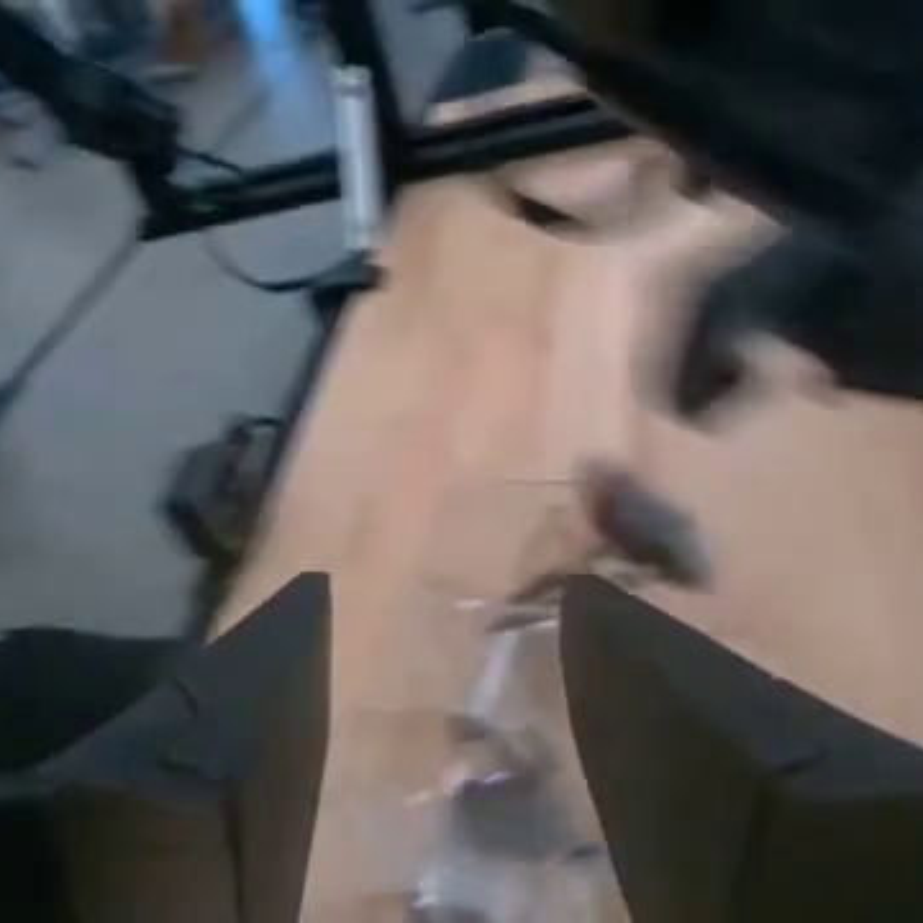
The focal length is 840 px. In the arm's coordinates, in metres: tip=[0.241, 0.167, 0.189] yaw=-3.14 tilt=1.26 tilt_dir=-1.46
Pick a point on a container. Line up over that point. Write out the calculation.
Container: at (490, 744)
Going straight down, the gripper lands: below the picture
Offset right in the picture ≈ -0.032 m
Offset up in the picture ≈ 0.109 m
Picture right, in the arm's axes = (cos(yaw), sin(yaw)) = (cos(-3.14), sin(-3.14)) = (-1.000, -0.002)
Picture up, in the arm's axes = (-sin(yaw), cos(yaw)) = (0.002, -1.000)
Move = offset right × picture right + offset up × picture up = -0.032 × (-1.000, -0.002) + 0.109 × (0.002, -1.000) = (0.032, -0.109) m
New position = tip + move = (0.241, 0.167) + (0.032, -0.109) = (0.273, 0.058) m
Length of the move = √(0.032² + (-0.109)²) = 0.114 m
Lined up already (within 0.02 m)? 0.114 ≥ 0.02, so no
